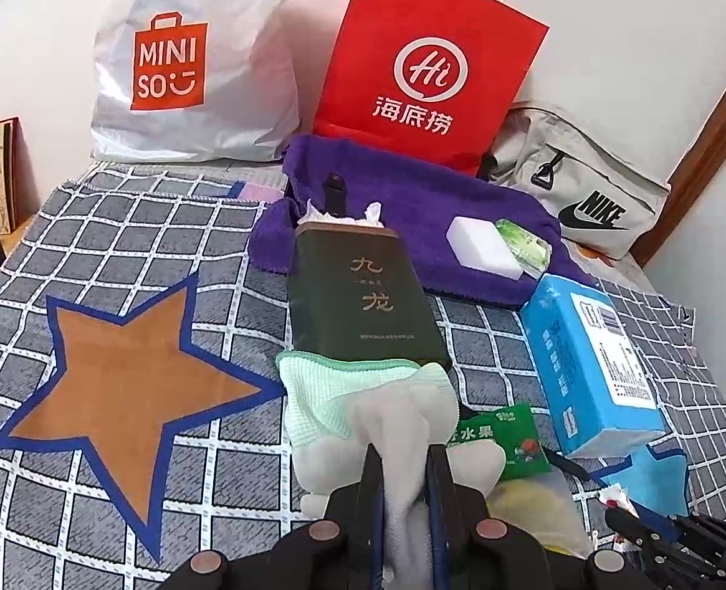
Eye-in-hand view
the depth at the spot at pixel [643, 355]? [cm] About 38 cm
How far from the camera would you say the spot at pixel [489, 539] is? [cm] About 6 cm
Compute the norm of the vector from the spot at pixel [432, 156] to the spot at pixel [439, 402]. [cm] About 41 cm
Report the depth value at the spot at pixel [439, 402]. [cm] About 13 cm
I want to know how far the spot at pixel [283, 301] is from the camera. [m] About 0.29 m
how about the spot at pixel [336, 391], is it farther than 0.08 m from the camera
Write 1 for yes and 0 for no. 1
